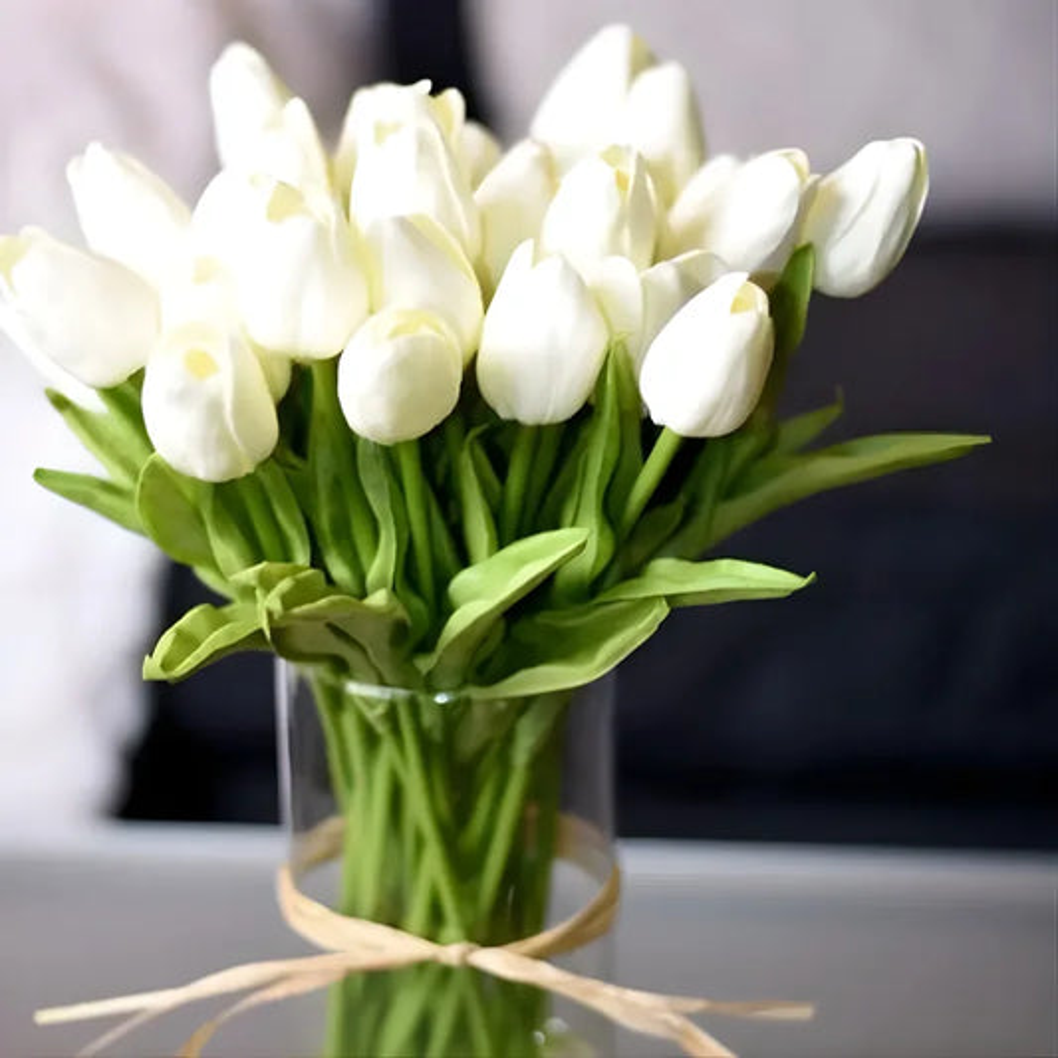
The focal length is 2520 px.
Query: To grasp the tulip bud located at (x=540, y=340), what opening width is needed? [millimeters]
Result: 35 mm
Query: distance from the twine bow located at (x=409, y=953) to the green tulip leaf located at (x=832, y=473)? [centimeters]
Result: 19.8 cm
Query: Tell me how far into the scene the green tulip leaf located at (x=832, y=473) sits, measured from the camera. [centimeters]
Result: 77.5 cm
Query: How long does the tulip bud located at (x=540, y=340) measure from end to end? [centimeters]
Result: 5.0 cm
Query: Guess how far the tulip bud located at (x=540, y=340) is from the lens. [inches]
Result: 27.7 in
